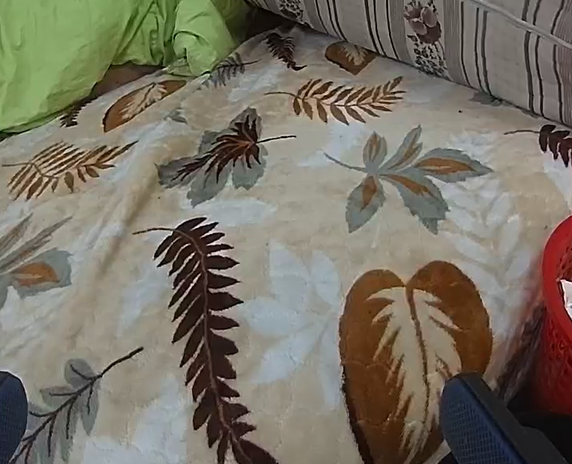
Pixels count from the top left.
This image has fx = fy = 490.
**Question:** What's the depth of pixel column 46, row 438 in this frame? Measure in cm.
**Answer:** It's about 23.2 cm away.

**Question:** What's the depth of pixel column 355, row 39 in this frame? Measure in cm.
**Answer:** It's about 68.8 cm away.

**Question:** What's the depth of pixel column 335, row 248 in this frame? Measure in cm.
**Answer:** It's about 34.6 cm away.

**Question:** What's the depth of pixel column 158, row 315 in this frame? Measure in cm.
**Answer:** It's about 30.6 cm away.

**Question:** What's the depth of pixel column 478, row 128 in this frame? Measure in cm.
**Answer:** It's about 47.4 cm away.

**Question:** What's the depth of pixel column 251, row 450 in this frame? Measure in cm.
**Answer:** It's about 23.4 cm away.

